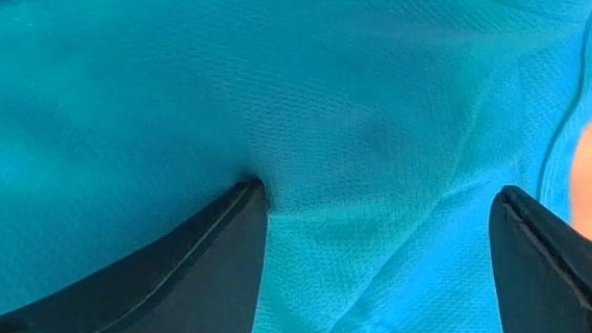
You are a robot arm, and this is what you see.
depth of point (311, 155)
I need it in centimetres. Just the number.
15.3
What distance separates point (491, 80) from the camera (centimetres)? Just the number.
15.6
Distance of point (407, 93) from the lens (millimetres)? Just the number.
149
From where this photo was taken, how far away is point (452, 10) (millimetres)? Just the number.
142
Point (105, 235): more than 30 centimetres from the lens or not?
Nope
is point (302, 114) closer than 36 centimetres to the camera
Yep
